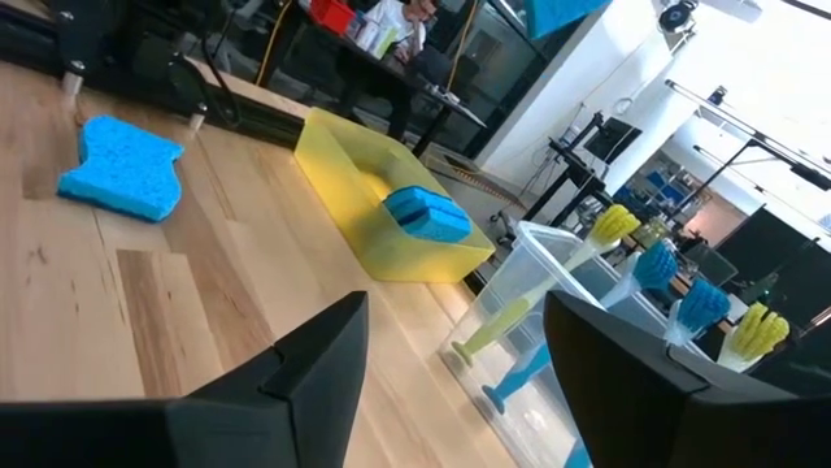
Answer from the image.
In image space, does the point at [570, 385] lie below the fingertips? Yes.
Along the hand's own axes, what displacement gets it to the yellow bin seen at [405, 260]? 30 mm to the left; 128 mm down; 311 mm forward.
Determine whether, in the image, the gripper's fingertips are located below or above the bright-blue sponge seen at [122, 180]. Below.
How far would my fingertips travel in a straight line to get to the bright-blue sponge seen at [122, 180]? 304 mm.
